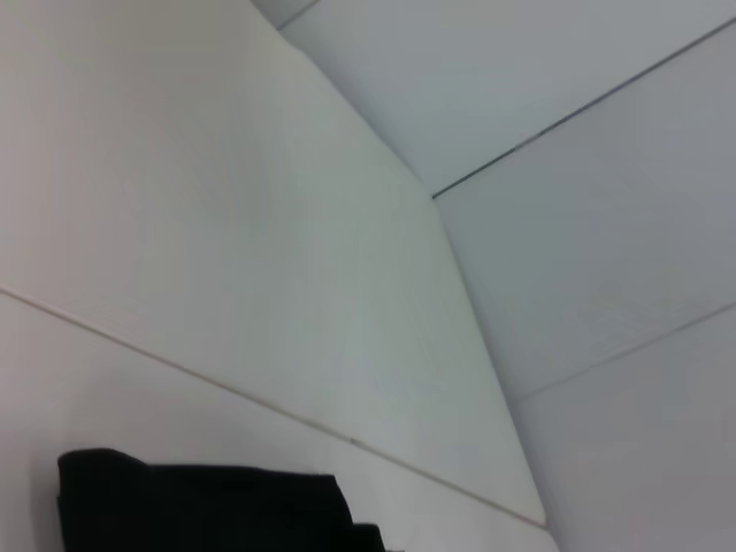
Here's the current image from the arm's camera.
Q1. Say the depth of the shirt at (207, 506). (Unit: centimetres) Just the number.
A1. 36.4

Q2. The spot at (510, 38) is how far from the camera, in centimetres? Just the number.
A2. 97.1

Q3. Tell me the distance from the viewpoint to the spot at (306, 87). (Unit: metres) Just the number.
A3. 0.872

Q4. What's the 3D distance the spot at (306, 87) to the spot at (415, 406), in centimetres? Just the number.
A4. 42.3

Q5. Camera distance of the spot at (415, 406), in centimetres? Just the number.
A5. 69.7

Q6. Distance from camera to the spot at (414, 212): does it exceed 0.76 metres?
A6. Yes

